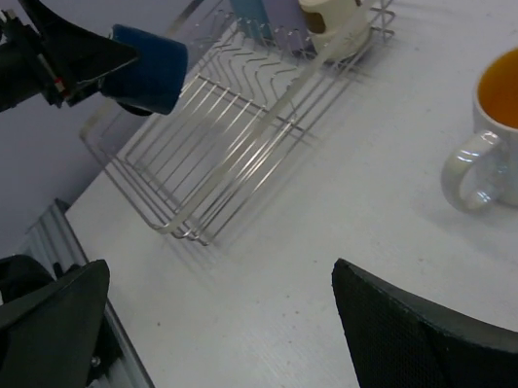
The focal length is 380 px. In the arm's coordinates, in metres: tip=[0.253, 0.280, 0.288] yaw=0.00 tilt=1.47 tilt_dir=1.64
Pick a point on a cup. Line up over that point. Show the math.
Cup: at (492, 154)
Where the gripper would land: (378, 371)
Error right in the picture ≈ 0.132 m
Error up in the picture ≈ 0.128 m
Picture right, in the arm's axes = (cos(yaw), sin(yaw)) = (cos(0.00), sin(0.00)) = (1.000, 0.000)
Picture up, in the arm's axes = (-sin(yaw), cos(yaw)) = (0.000, 1.000)
Move = error right × picture right + error up × picture up = 0.132 × (1.000, 0.000) + 0.128 × (0.000, 1.000) = (0.132, 0.128) m
New position = tip + move = (0.253, 0.280) + (0.132, 0.128) = (0.385, 0.408) m
Distance to move = √(0.132² + 0.128²) = 0.184 m
Lined up to begin with (within 0.02 m)? 0.184 ≥ 0.02, so no
